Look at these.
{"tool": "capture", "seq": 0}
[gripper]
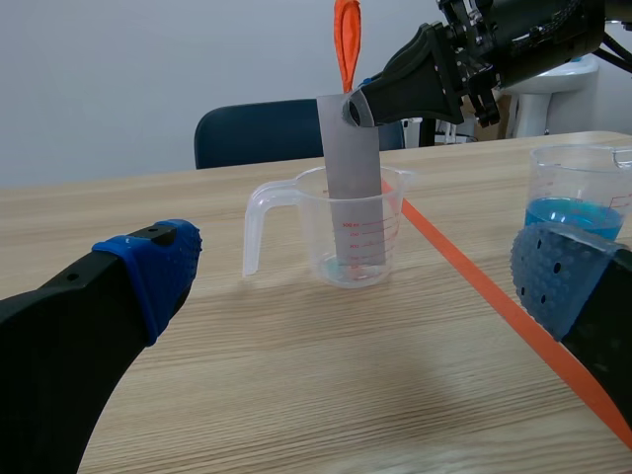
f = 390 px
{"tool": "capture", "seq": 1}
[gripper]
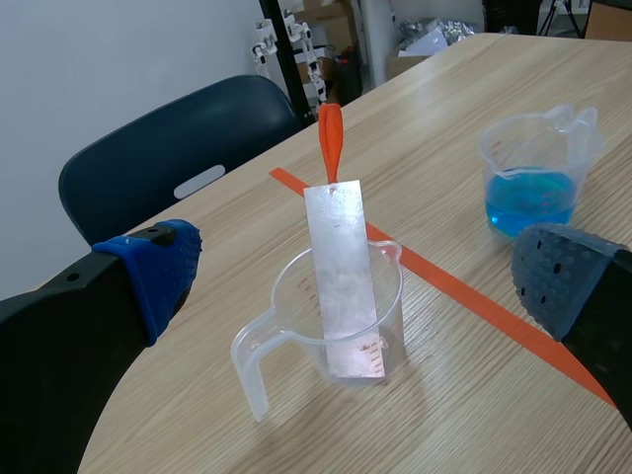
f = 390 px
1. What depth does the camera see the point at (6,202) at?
about 38.9 inches
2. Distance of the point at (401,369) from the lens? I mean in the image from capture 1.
about 12.0 inches
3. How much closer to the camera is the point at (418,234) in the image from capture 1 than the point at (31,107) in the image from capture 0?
20.3 inches
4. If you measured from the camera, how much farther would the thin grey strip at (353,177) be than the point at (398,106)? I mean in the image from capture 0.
about 2.7 inches
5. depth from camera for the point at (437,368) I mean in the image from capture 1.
about 11.7 inches
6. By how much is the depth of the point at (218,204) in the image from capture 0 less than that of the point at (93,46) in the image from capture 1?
23.4 inches
